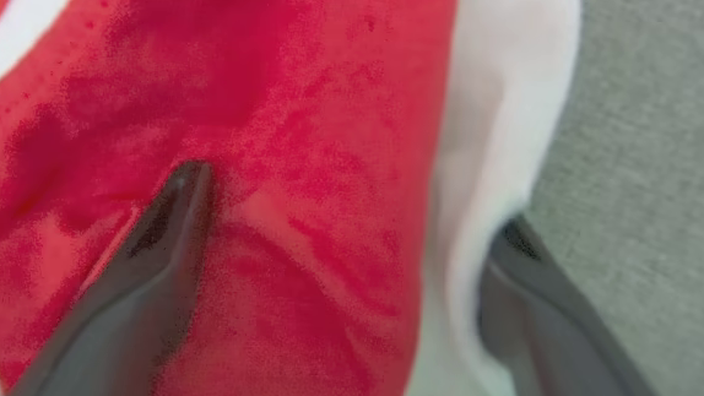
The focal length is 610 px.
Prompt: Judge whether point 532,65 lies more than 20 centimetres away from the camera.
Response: nope

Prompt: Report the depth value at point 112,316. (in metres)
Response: 0.074 metres

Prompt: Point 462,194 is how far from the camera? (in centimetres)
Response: 9.4 centimetres

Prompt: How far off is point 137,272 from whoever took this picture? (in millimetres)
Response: 80 millimetres

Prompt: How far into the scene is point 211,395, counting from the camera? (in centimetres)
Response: 9.1 centimetres

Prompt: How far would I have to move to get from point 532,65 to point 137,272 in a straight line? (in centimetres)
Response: 6.9 centimetres

